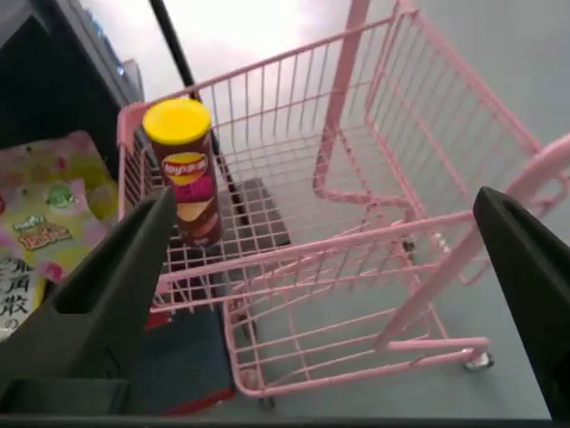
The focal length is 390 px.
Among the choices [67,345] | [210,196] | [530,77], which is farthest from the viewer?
[530,77]

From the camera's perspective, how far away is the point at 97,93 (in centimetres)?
65.6

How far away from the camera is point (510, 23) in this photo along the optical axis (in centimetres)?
181.7

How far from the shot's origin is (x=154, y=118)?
415 mm

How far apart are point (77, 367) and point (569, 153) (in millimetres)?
351

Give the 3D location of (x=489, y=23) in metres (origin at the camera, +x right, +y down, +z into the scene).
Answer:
(0.977, -0.908, 1.830)

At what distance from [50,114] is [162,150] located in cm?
37.9

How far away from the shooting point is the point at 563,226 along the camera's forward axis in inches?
46.70

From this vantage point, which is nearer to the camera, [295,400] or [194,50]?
[295,400]

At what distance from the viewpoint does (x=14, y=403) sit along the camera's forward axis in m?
0.061

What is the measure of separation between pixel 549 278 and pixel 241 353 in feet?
3.208

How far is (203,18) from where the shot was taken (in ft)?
6.722

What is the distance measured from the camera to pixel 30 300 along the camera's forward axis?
64.3 centimetres

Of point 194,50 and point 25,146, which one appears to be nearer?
point 25,146

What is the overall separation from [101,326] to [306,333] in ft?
3.318

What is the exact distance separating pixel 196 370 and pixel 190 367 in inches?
0.64

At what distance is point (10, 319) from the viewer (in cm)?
62.8

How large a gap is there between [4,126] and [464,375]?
1123 millimetres

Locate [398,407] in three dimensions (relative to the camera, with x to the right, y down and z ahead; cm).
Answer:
(28.0, 47.8, 94.7)

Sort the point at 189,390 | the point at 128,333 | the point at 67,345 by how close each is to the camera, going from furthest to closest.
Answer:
the point at 189,390, the point at 128,333, the point at 67,345

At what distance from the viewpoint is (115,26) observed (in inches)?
78.57

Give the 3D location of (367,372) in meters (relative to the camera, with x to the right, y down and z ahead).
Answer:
(0.189, 0.363, 0.878)

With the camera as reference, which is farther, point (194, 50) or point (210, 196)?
point (194, 50)
